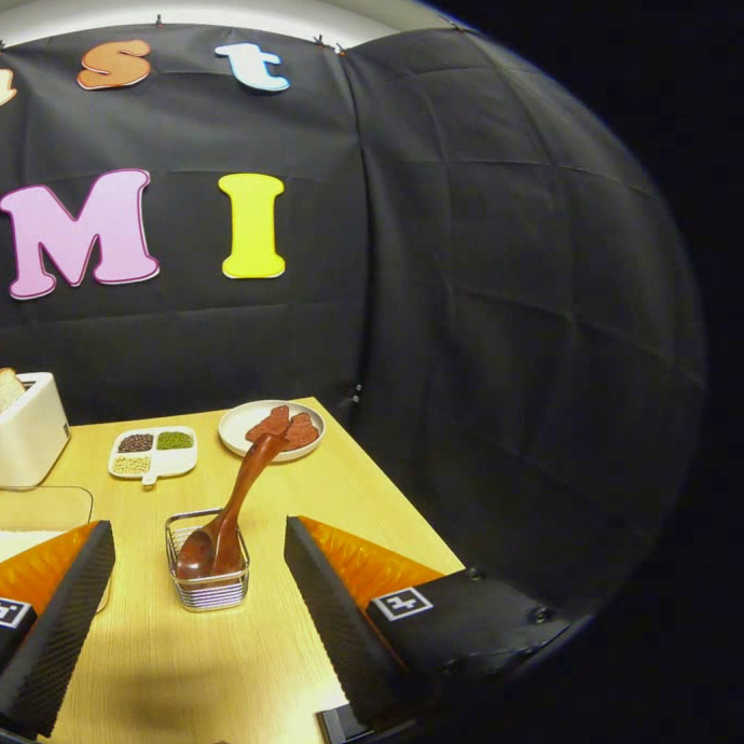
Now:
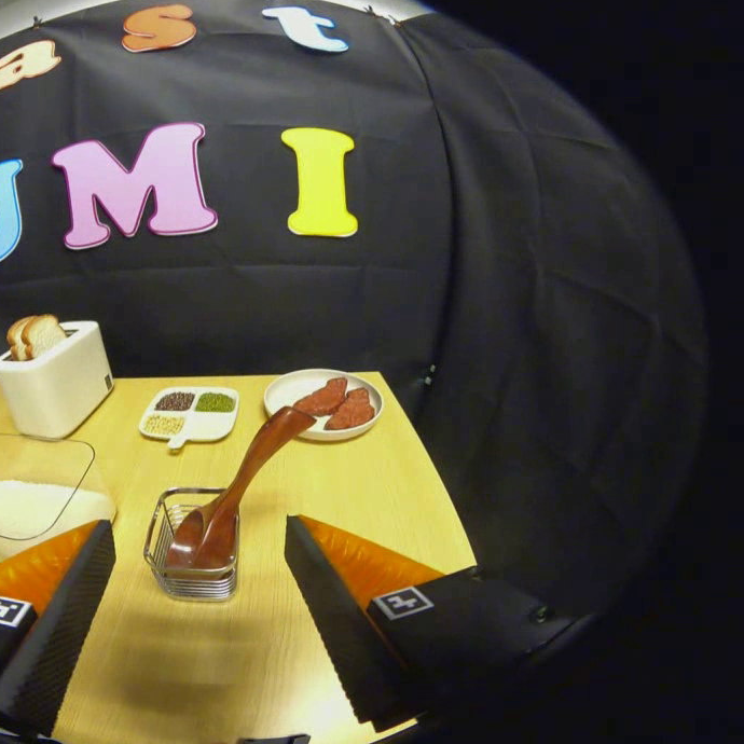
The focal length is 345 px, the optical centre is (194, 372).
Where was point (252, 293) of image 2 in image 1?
[191, 336]
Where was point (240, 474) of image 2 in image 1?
[236, 492]
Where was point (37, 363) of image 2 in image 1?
[5, 416]
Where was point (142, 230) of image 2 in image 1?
[87, 279]
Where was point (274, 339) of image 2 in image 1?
[213, 376]
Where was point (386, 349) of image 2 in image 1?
[314, 376]
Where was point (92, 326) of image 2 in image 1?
[47, 377]
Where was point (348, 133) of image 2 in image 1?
[279, 176]
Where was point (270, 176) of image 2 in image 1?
[207, 221]
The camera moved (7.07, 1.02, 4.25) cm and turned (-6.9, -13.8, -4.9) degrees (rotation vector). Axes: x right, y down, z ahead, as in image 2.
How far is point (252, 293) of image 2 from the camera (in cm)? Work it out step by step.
Match in image 1: (191, 336)
Lens distortion: too large to triangulate
Depth by eye: about 74.9 cm
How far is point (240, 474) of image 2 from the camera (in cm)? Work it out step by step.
Match in image 1: (236, 492)
Lens distortion: too large to triangulate
Depth by eye: about 28.7 cm
